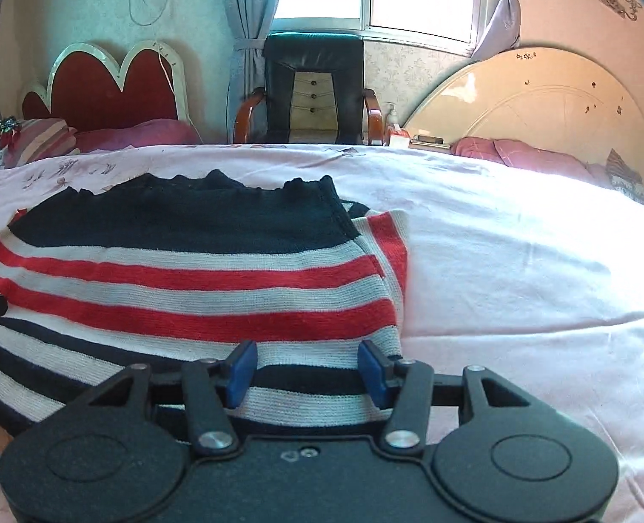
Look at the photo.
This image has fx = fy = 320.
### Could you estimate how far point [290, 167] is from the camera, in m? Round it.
The depth is 0.36 metres.

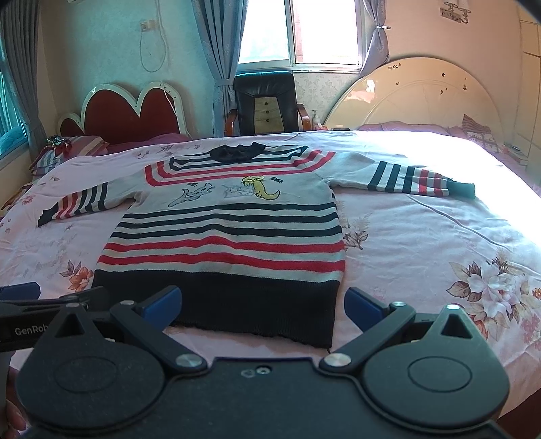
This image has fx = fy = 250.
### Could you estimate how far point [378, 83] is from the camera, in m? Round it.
The depth is 1.58 metres.

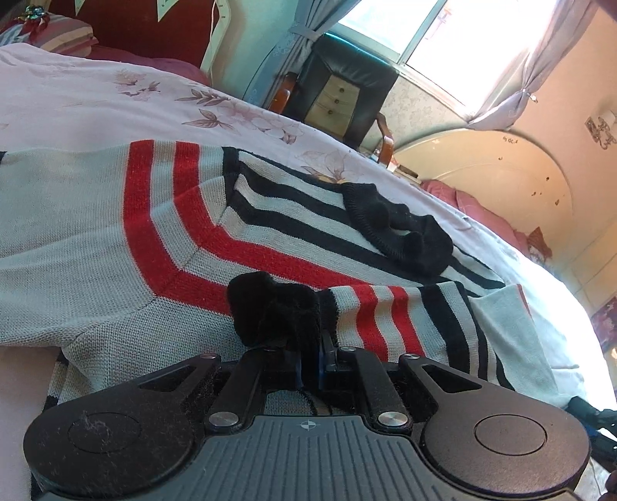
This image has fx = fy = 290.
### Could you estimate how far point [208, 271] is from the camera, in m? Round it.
The depth is 0.17 metres.

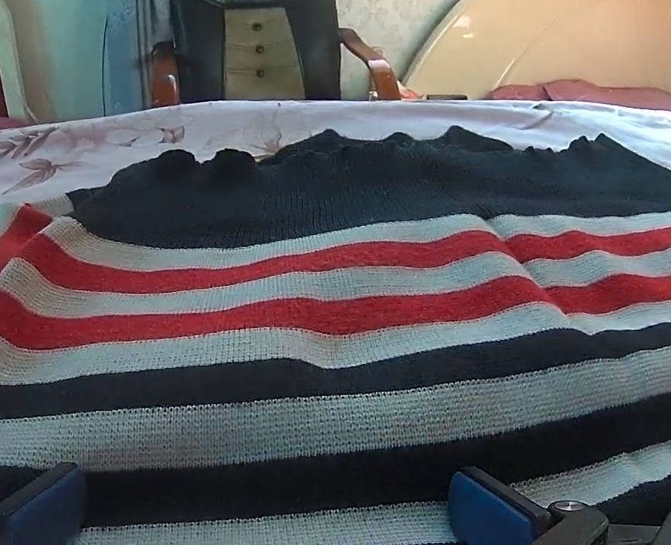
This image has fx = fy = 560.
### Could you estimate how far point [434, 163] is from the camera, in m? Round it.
The depth is 0.33 metres.

